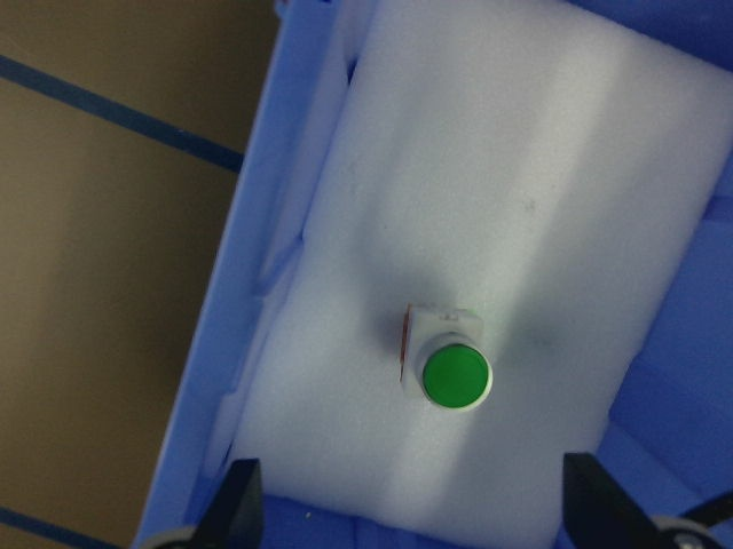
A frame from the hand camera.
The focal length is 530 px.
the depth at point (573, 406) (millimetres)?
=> 296 millimetres
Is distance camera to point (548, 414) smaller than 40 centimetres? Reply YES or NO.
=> YES
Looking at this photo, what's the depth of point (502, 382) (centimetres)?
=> 29.2 centimetres
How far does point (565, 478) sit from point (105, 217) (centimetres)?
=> 24.3 centimetres
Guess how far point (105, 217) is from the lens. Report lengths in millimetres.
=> 272 millimetres
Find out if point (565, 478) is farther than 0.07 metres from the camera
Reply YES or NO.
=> YES
